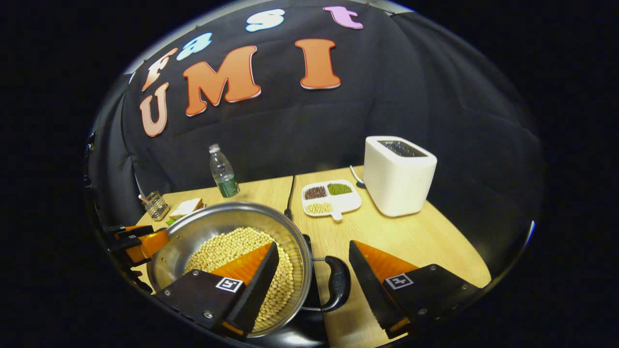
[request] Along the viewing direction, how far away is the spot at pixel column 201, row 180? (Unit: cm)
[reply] Around 63.6 cm.
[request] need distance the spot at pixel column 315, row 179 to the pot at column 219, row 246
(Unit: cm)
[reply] Around 38.3 cm.
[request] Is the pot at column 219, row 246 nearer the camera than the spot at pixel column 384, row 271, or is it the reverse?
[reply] The spot at pixel column 384, row 271.
